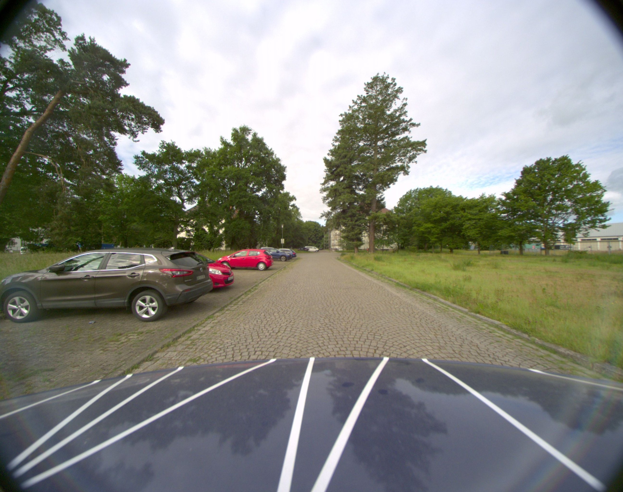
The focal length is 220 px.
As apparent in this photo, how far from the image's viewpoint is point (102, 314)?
4.60 metres

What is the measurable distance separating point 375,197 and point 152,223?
3293 cm

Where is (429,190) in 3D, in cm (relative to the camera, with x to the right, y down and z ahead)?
(3041, -1518, 5707)

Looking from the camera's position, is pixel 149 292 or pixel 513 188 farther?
pixel 513 188

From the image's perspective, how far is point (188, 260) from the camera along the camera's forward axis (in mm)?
5849

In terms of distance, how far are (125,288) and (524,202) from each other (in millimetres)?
33864

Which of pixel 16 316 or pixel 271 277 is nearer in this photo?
pixel 16 316

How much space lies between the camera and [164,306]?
4632 millimetres

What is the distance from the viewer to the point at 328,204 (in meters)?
42.6

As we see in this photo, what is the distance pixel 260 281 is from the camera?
35.5 ft

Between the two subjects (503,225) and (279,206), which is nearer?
(503,225)

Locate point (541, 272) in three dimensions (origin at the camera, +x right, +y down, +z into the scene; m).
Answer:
(13.24, 1.41, 12.64)

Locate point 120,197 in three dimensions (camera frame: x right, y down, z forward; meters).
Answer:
(-37.88, -10.07, 43.16)

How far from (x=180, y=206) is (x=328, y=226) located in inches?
942

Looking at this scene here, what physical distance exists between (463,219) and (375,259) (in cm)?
2418

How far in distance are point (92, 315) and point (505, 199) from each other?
40.5 metres

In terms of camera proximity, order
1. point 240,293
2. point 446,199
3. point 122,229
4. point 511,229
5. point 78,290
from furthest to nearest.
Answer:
point 122,229 > point 446,199 > point 511,229 > point 240,293 > point 78,290

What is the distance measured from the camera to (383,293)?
776 centimetres

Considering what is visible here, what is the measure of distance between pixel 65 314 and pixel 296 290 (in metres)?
5.97

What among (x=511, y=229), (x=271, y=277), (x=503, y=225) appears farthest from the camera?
(x=503, y=225)

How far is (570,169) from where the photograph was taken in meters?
23.1

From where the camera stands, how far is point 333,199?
38.4 m

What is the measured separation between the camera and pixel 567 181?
22.7 metres
